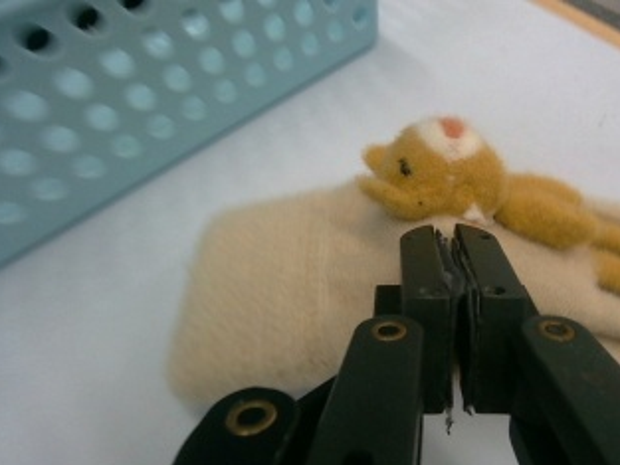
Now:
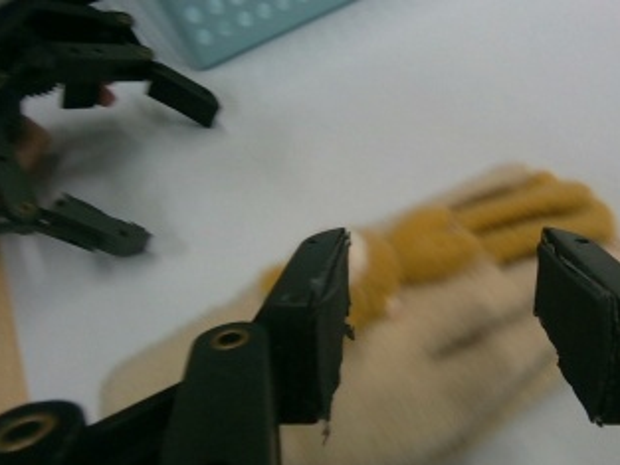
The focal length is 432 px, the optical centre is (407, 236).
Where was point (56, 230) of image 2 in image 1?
moved
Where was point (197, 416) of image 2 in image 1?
on the gripper
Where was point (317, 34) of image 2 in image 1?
[57, 278]
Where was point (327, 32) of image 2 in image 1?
[78, 271]
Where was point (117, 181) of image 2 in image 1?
out of view
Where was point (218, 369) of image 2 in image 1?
on the gripper
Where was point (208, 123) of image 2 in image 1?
out of view
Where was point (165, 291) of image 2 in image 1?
out of view
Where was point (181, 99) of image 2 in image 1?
out of view
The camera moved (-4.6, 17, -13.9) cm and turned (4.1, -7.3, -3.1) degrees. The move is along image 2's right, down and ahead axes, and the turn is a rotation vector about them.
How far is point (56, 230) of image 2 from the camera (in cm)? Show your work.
Same point in image 1: it moved, so can't triangulate
Estimated depth ≈ 18.7 cm
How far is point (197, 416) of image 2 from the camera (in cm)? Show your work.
Same point in image 1: it moves with the camera, so can't triangulate
Estimated depth ≈ 5.2 cm
